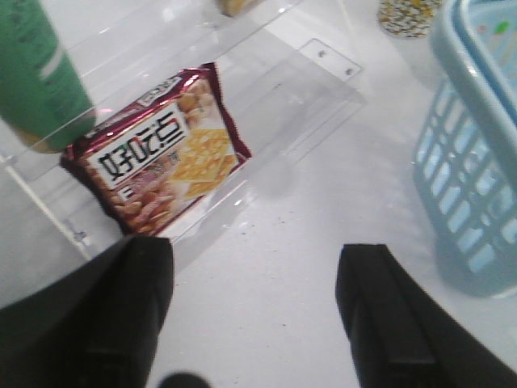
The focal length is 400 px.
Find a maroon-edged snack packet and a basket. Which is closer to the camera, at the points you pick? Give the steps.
Maroon-edged snack packet: pixel (151, 161), depth ≈ 33.3 cm
Basket: pixel (465, 155), depth ≈ 29.9 cm
Depths: 29.9 < 33.3
Closer to the camera: basket
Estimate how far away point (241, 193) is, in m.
0.42
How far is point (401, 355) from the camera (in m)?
0.07
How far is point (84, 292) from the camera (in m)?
0.08
